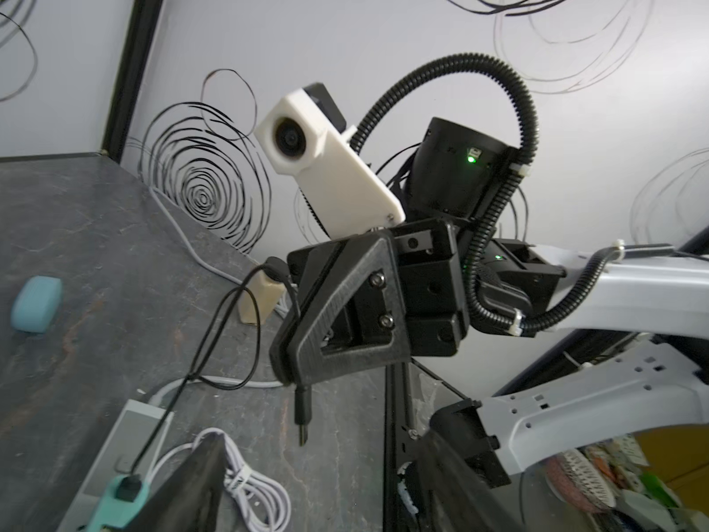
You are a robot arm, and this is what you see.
Moving the power strip which way, left or right, would make it less off-centre in the picture?

Right

To get the power strip out of the picture by the longest sideways route, do I slide it right or left?

Right

